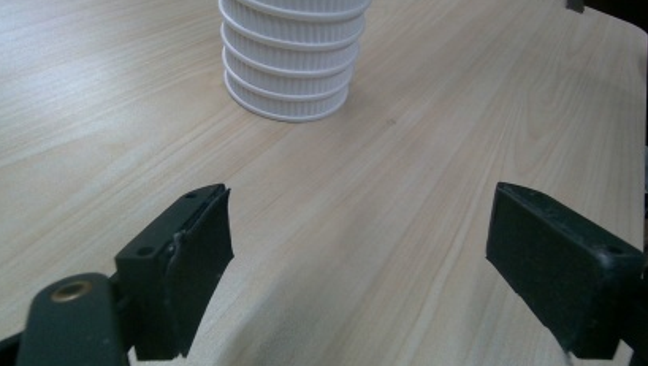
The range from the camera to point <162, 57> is 0.218 metres.
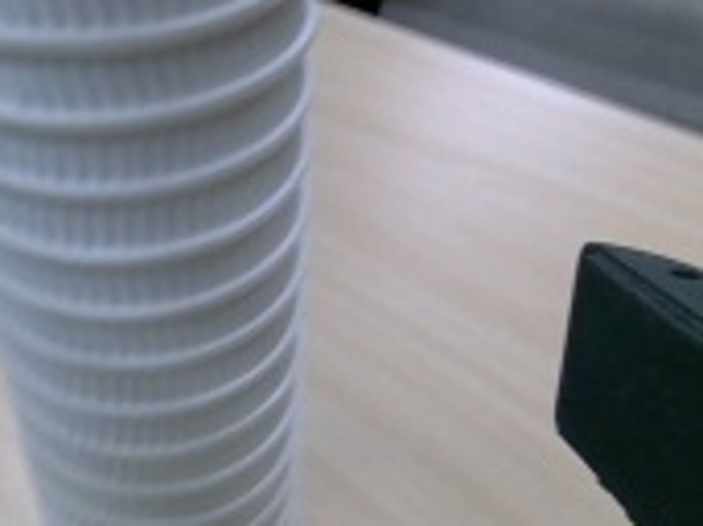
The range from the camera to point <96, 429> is 0.196 metres.
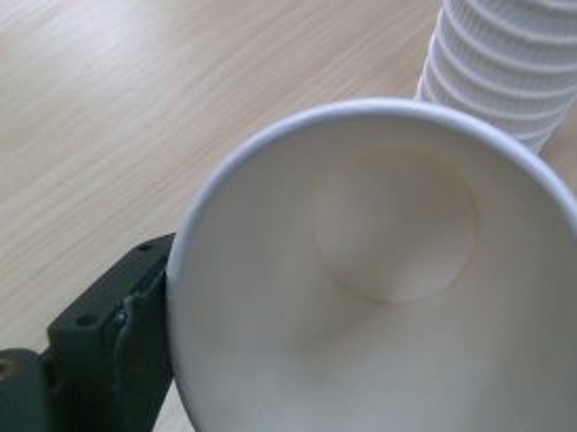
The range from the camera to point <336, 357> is 0.107 metres.
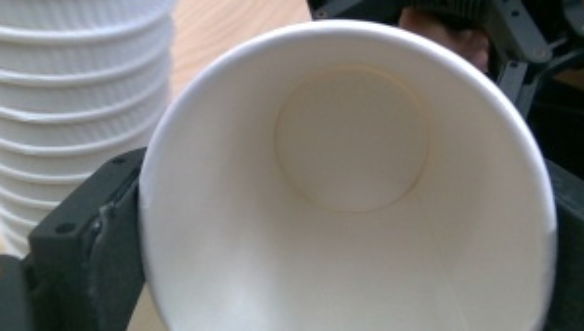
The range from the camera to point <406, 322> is 0.092 metres.
